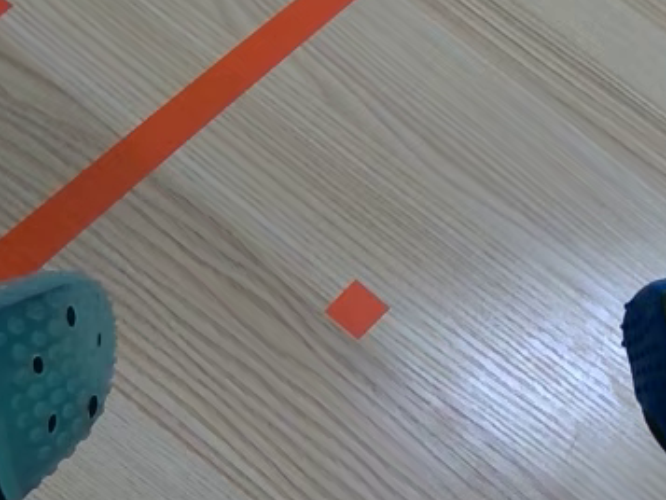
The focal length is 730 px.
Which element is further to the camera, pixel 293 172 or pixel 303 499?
pixel 293 172

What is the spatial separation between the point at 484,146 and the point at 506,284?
7.2cm

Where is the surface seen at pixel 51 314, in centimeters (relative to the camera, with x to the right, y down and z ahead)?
(-3.9, 0.9, 10.8)

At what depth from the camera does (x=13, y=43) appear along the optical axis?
34.6 centimetres

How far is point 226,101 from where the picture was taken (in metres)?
0.345

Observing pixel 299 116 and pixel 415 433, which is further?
pixel 299 116

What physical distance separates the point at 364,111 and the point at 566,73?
0.366ft

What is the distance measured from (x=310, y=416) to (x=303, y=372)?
0.018m

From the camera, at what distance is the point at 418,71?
14.31 inches

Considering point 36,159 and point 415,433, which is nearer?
point 415,433

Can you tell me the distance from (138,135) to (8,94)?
57 millimetres

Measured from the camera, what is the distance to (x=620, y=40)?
15.22 inches

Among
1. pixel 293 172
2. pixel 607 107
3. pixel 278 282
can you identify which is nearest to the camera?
pixel 278 282

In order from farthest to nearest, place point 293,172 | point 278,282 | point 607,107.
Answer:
point 607,107, point 293,172, point 278,282

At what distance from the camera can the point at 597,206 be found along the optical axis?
0.342 meters

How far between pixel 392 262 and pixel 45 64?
0.577ft

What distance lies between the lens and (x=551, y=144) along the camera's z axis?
0.354 meters

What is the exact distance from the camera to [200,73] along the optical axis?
34.9 cm

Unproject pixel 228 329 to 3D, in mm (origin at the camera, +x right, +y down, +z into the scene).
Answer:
(-41, 32, 301)

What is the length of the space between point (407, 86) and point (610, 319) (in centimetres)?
14.8

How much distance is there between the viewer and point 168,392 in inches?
11.34

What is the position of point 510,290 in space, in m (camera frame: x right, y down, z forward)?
(0.079, 0.018, 0.319)

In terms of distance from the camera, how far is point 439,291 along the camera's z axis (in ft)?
1.036
